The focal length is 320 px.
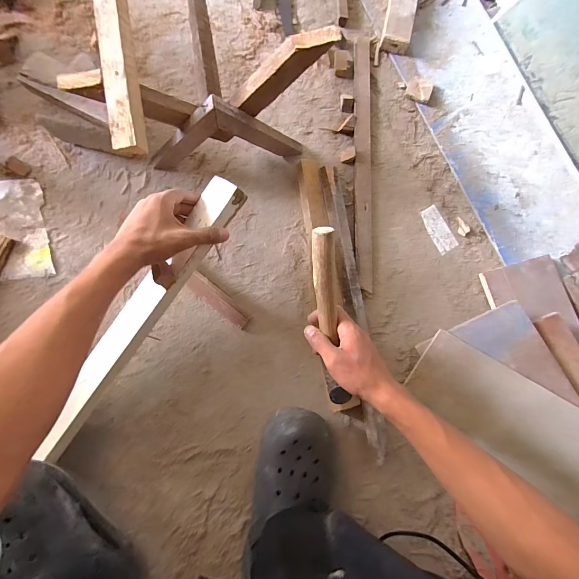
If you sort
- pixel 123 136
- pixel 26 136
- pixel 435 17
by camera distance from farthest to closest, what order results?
1. pixel 435 17
2. pixel 26 136
3. pixel 123 136

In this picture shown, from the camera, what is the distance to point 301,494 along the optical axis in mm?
453

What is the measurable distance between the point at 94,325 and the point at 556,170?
80.4 cm

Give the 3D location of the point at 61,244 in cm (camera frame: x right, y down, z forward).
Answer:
(-38.7, -7.6, 53.5)

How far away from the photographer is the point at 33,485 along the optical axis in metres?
0.40

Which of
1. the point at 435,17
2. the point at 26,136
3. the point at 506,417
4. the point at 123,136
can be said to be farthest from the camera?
the point at 435,17

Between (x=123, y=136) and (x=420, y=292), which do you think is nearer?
(x=123, y=136)

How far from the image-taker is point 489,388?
1.627 ft

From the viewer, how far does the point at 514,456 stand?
0.49 meters

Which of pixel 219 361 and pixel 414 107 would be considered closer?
pixel 219 361

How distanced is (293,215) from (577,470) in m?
0.59

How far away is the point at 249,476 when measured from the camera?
50.9cm

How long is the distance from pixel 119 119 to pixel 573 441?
30.46 inches

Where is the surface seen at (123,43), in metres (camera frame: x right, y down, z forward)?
(-0.210, -0.313, 0.400)

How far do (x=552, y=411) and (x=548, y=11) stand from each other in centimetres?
68.8

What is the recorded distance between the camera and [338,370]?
1.219ft

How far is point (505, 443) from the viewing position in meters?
0.49

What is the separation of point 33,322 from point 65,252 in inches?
12.49

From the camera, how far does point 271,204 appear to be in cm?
57.0

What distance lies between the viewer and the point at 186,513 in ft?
1.63

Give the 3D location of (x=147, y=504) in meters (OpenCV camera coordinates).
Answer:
(-0.223, 0.337, 0.494)

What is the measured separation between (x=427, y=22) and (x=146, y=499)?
3.272ft

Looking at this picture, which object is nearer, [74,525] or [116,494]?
[74,525]
